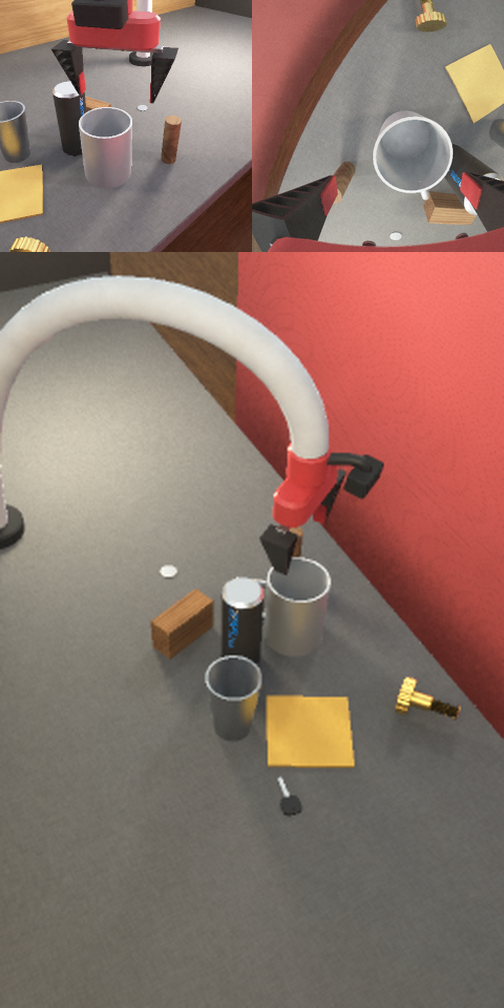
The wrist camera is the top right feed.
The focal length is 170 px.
(1) sideways and vertical correction to aim the gripper at the block at (446, 210), in centimeters?
Solution: 8.5 centimeters to the right / 10.2 centimeters down
(2) Determine the lateral and vertical displacement of the end effector required to align it with the bolt at (430, 18) in the end effector's frame. In centimeters, please.
Solution: 5.1 centimeters to the right / 18.7 centimeters up
(3) In the direction the fingers point, how far is the block at (446, 210) ahead of the jaws, in centimeters?
Solution: Approximately 9.6 centimeters
(4) The cylinder at (344, 178) closer than 20 centimeters to the fingertips?
Solution: Yes
(5) Euclidean distance, fingertips → the coin at (395, 236), in centimeters?
Solution: Approximately 25.4 centimeters
